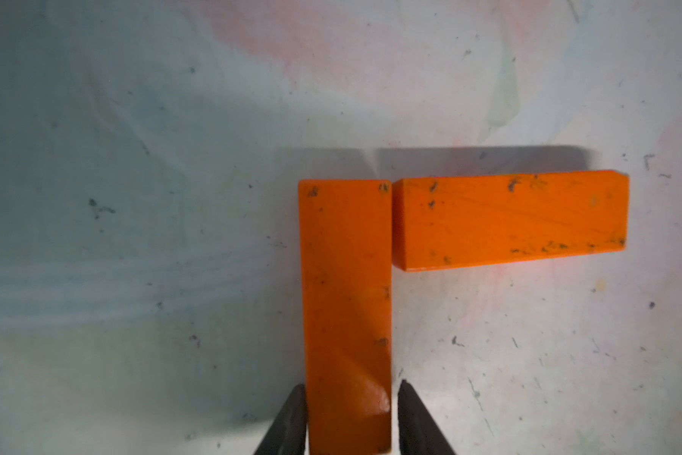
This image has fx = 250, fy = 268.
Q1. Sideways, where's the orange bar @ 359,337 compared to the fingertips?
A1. Right by 2 millimetres.

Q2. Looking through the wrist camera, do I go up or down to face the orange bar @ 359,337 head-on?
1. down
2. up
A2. 2

